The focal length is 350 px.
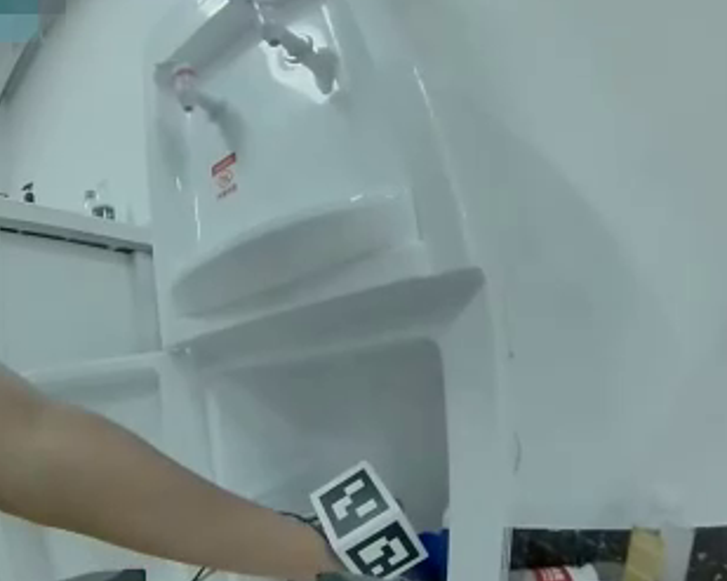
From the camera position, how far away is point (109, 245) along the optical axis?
2.499 feet

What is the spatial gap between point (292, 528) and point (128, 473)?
14.2 centimetres

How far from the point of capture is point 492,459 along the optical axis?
0.233m

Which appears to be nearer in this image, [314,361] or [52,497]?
[52,497]

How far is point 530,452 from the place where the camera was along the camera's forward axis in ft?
0.794

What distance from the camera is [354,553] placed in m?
0.246

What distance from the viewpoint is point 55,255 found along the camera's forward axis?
0.617 metres

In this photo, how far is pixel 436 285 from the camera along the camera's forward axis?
0.244 m

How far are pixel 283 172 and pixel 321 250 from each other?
12.2cm

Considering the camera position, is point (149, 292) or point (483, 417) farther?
point (149, 292)

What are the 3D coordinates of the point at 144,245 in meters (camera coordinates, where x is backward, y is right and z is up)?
(-0.847, -0.557, 0.151)

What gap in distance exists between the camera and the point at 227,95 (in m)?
0.372

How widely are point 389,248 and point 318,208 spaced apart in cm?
5.0

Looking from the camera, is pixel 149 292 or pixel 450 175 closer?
pixel 450 175

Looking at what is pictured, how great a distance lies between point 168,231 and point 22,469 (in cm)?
28.4

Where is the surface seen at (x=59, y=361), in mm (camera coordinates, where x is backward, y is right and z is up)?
(-560, -628, -112)

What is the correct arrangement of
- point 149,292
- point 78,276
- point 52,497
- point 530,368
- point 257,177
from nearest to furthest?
point 52,497
point 530,368
point 257,177
point 78,276
point 149,292

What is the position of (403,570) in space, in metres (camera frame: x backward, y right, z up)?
(-0.258, 0.054, -0.232)

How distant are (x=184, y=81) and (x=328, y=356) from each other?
1.025 feet

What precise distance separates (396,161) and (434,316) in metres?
0.108

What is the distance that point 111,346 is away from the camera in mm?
704

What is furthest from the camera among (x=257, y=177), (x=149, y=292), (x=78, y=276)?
(x=149, y=292)

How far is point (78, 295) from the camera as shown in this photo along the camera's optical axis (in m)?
0.652
